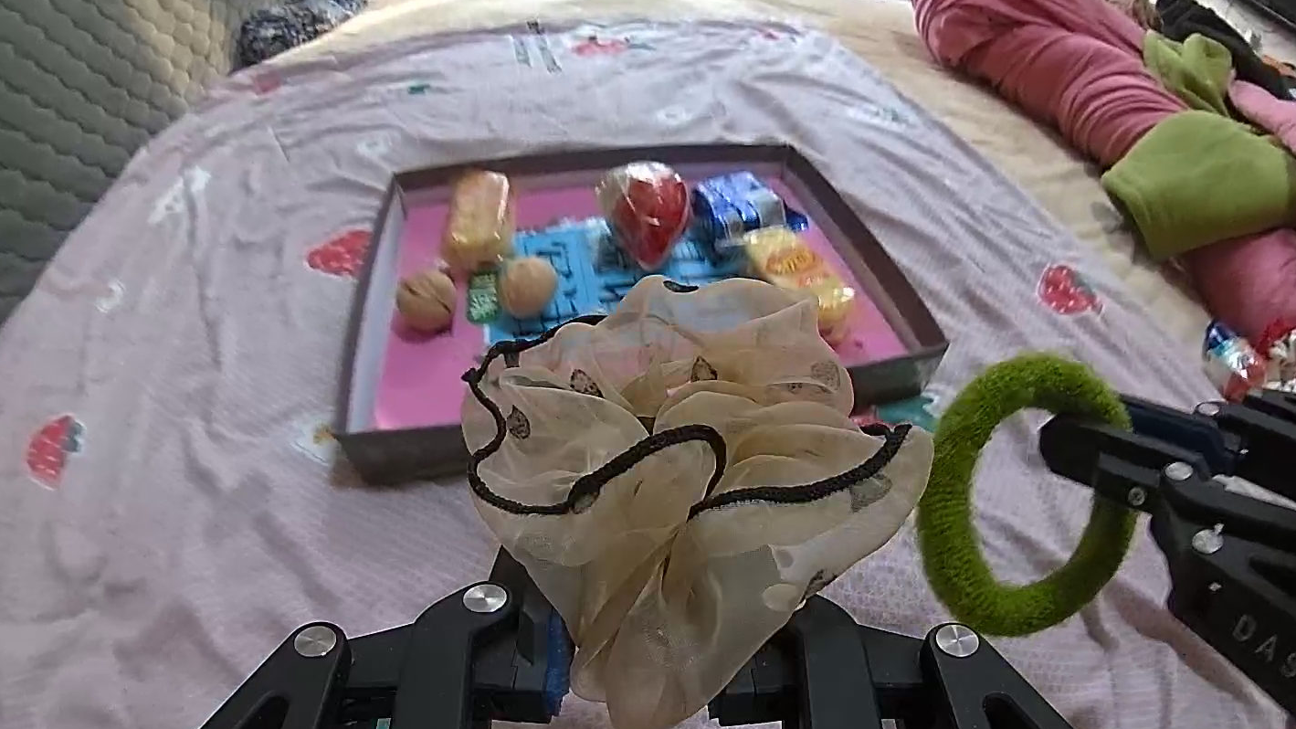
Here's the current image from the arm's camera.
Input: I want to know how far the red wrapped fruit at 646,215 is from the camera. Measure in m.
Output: Approx. 0.318 m
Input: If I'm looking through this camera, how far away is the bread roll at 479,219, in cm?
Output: Approx. 33.3 cm
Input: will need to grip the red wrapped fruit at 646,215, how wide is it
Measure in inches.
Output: Approx. 2.0 in
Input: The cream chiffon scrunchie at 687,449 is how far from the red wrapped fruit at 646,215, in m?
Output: Approx. 0.249 m
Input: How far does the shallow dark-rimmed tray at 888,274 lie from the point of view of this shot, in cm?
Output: Approx. 31.7 cm
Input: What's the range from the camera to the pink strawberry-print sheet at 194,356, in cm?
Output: Approx. 27.0 cm
